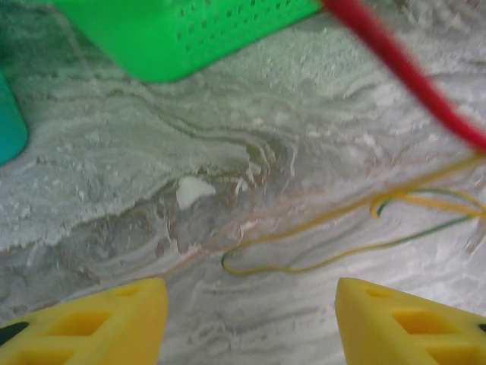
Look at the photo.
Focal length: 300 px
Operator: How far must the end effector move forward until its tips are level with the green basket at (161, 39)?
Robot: 3.8 inches
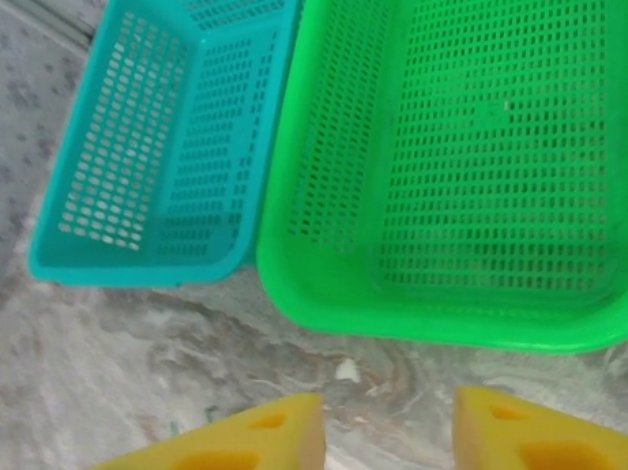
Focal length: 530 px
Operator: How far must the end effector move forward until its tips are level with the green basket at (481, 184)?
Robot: 12.2 inches
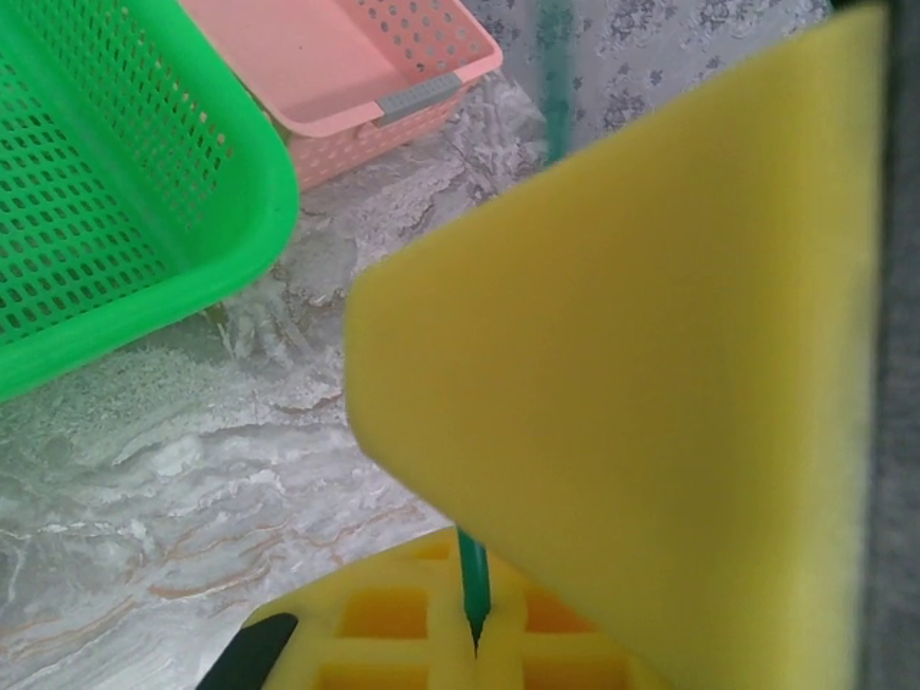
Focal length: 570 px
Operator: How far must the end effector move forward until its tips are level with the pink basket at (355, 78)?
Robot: 16.8 inches
